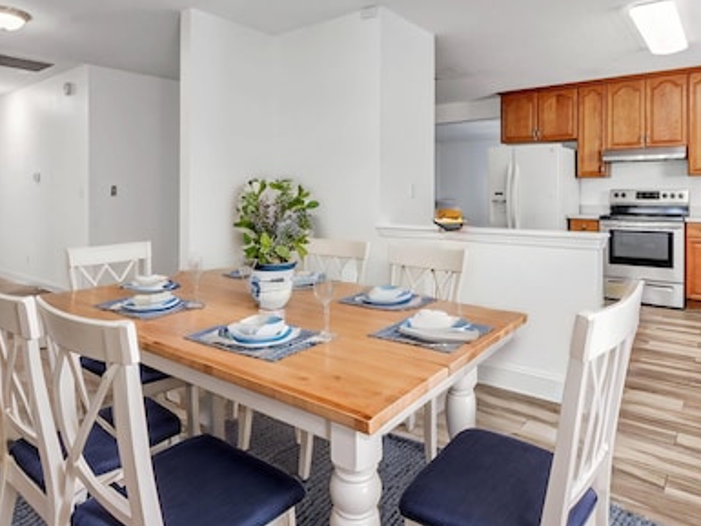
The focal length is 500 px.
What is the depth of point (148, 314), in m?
1.763
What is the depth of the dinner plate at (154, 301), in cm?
178.6
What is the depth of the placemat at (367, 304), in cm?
190.1
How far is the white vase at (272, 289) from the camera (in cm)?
173.1
